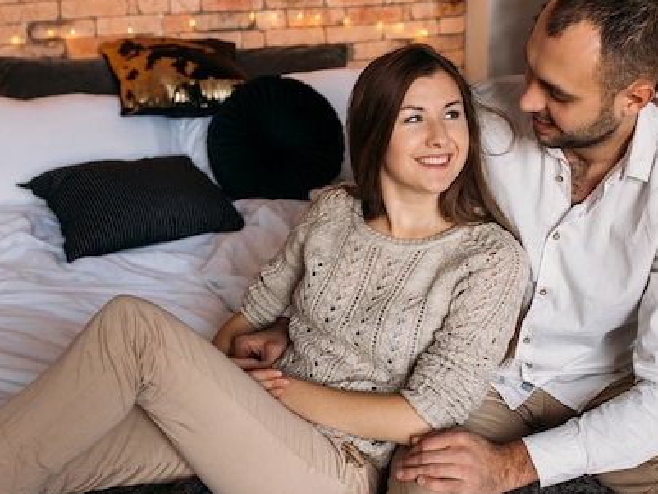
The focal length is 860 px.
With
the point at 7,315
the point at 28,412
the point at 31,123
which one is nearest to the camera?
the point at 28,412

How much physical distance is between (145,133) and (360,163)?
1.46 meters

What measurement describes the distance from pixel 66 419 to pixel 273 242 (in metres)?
1.16

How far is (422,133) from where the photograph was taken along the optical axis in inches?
55.7

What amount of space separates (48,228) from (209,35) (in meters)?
1.17

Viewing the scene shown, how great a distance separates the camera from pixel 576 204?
1.46 m

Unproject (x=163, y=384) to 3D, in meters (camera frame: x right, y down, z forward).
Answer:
(-0.25, 0.21, 1.29)

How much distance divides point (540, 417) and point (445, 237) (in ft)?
1.28

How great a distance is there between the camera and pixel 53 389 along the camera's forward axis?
1.26 m

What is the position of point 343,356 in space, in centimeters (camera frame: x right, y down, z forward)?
(3, 19, 144)

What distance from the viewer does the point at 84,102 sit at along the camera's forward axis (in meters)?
2.82

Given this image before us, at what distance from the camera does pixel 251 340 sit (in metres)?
1.62

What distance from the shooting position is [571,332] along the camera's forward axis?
1.48 m

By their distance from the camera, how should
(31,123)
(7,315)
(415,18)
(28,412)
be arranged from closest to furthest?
1. (28,412)
2. (7,315)
3. (31,123)
4. (415,18)

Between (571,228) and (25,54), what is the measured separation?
8.20 feet

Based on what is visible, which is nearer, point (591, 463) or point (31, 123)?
point (591, 463)

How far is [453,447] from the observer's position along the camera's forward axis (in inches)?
49.3

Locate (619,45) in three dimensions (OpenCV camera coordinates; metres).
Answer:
(0.46, -0.32, 1.34)

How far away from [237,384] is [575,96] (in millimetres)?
705

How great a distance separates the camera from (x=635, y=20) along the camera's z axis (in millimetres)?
1343

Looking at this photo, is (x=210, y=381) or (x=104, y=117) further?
(x=104, y=117)

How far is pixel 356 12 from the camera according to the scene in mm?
3418

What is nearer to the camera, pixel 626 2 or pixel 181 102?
pixel 626 2
